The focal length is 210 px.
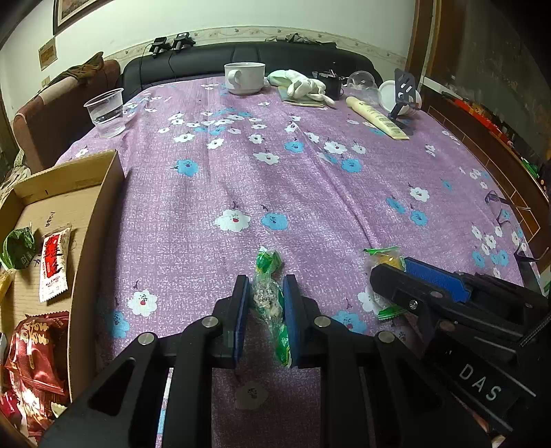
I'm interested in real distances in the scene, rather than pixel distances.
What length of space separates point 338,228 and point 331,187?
50mm

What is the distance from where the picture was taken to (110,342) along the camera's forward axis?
0.09 meters

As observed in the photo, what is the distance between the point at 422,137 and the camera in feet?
1.05

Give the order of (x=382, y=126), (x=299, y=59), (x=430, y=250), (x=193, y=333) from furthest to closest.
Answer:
(x=299, y=59), (x=382, y=126), (x=430, y=250), (x=193, y=333)

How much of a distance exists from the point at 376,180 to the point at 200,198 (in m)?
0.19

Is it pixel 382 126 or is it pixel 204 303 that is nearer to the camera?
pixel 204 303

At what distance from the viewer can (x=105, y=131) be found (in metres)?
0.26

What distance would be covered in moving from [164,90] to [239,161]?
432 millimetres

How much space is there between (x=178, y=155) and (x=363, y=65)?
1.55m

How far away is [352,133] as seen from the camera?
276mm

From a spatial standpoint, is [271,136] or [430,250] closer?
[430,250]

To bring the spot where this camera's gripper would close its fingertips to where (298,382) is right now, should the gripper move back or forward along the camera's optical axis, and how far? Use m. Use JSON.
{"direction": "back", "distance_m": 0.037}

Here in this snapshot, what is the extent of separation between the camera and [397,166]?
23.3cm

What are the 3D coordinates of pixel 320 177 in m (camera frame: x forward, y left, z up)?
(0.202, -0.055, 0.047)

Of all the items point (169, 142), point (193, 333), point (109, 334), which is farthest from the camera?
point (169, 142)

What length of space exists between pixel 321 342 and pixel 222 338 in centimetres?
3.8

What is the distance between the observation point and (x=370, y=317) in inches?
4.65

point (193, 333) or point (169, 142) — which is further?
point (169, 142)

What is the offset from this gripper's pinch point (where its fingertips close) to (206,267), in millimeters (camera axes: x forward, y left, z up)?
(7, 39, 7)

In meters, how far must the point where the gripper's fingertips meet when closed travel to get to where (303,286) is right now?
0.03

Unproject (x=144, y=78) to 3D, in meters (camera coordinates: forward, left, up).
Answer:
(0.999, 0.811, 0.989)

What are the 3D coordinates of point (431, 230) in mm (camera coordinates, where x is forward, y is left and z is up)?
(169, -171, -4)

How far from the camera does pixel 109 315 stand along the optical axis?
0.10 m

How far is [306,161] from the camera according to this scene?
0.22 meters

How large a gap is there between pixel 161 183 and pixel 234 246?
0.10m

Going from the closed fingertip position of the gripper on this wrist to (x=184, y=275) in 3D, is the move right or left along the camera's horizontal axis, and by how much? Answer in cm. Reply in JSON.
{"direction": "left", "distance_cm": 5.3}

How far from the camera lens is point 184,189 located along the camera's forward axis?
0.603 feet
